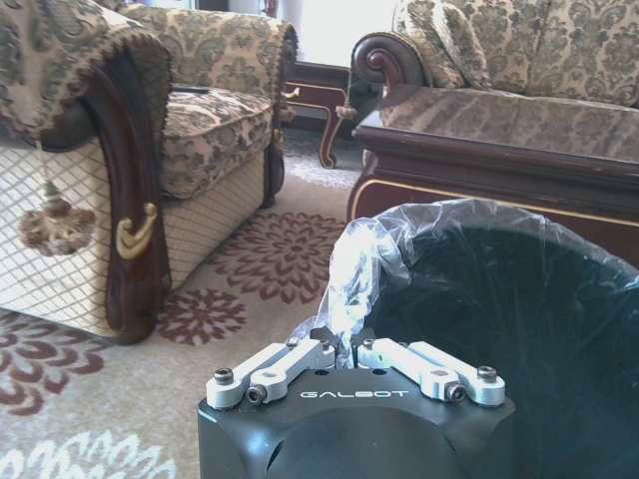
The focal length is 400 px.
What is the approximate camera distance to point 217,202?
1.107 meters

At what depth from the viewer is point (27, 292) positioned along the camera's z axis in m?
0.772

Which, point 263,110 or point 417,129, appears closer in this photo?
point 417,129

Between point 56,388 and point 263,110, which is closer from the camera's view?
point 56,388

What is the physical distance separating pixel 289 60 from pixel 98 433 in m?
1.248

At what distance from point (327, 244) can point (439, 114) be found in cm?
61.8

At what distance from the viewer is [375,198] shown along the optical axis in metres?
0.758

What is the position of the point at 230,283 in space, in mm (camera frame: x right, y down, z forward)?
(-251, 107, 1103)

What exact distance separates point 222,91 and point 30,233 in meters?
0.809

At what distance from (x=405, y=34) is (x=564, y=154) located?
1.421 meters

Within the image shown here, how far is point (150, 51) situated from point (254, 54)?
0.655m

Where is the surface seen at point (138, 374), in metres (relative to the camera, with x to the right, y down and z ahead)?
(-0.371, 0.265, 0.802)

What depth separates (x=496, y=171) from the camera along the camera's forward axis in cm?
66.7

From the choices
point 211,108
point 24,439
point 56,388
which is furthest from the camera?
point 211,108

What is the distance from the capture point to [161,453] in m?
0.661

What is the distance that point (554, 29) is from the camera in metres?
1.966

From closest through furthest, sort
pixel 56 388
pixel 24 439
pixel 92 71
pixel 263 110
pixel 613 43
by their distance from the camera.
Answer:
pixel 92 71 < pixel 24 439 < pixel 56 388 < pixel 263 110 < pixel 613 43

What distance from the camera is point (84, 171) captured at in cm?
67.0

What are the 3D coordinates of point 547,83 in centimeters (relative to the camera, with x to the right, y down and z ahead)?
(119.0, -84.9, 203.0)

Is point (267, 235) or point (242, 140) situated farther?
point (267, 235)

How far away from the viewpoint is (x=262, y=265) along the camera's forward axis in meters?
1.200

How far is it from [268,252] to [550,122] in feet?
2.783

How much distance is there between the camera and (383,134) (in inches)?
26.25
